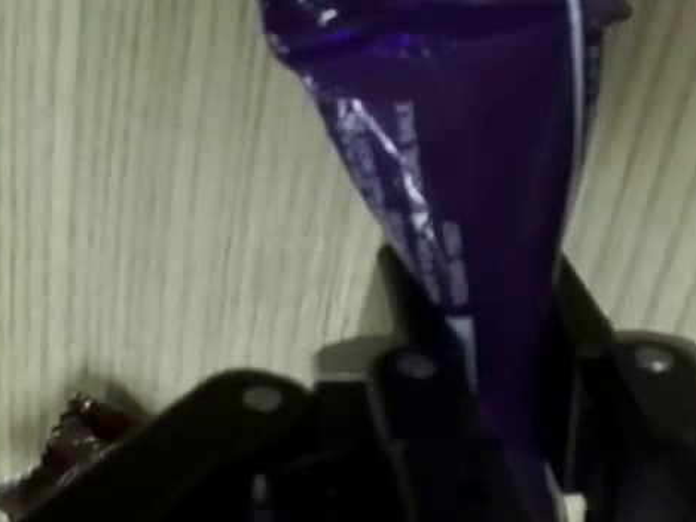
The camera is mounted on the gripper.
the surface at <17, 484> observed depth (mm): 216
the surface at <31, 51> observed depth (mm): 197
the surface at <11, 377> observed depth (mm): 225
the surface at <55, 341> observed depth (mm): 221
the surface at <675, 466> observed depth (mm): 105
